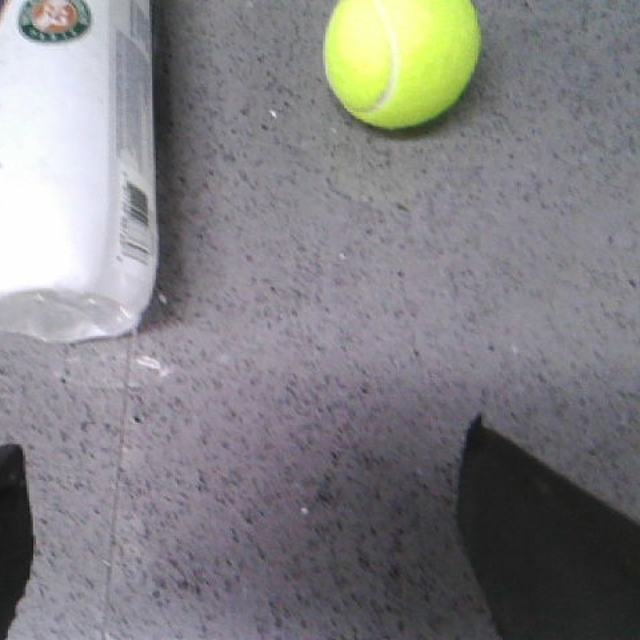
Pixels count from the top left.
In the pointing direction, the distance still to close between the jaws and the ball is 0.191 m.
Lining my fingers up with the ball takes a sideways move of 0.064 m right.
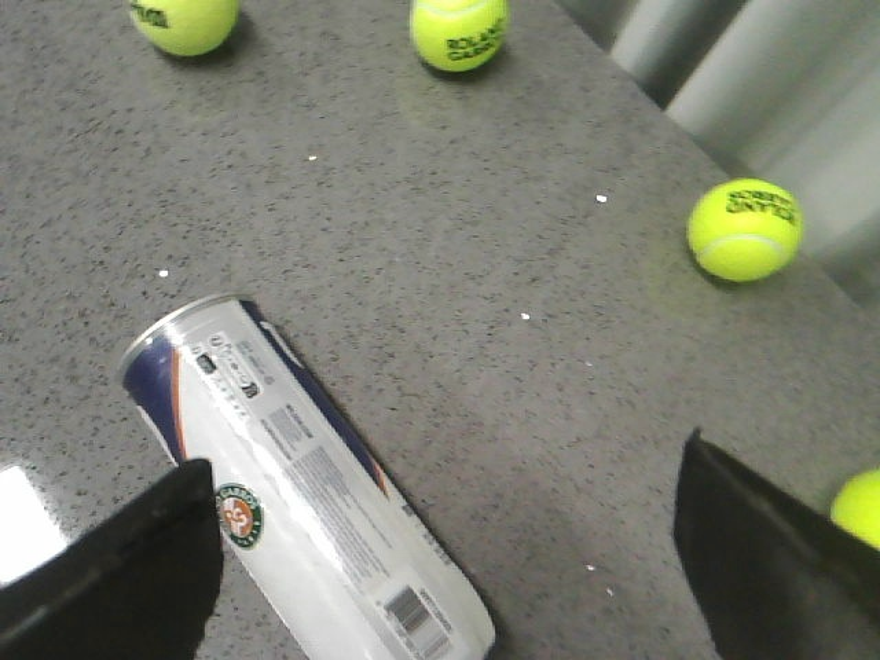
In the pointing direction, the distance still to close between the jaws and the ball at (747, 223) is 0.317 m.
Lining my fingers up with the ball at (747, 223) takes a sideways move of 0.187 m right.
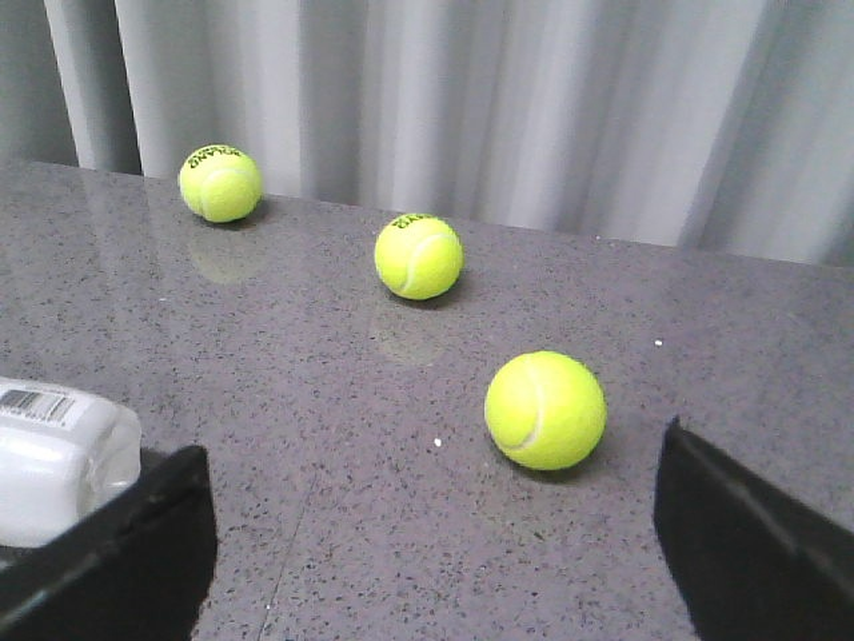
In the pointing direction, the distance still to close between the jaws and the ball at (543, 407) is 0.209 m.
Lining my fingers up with the ball at (543, 407) takes a sideways move of 0.059 m right.
